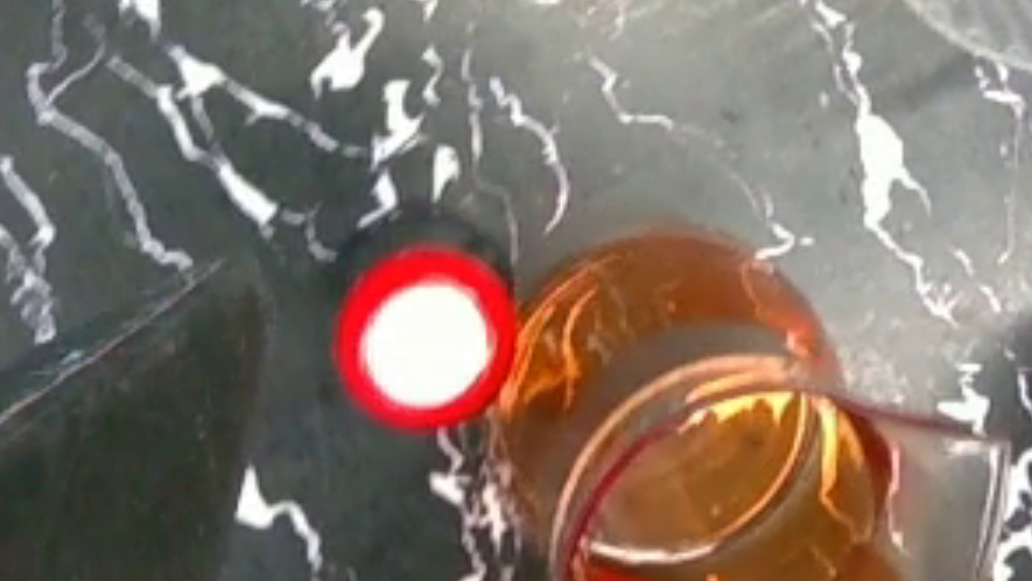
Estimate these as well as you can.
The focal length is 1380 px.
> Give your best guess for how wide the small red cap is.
Roughly 35mm.
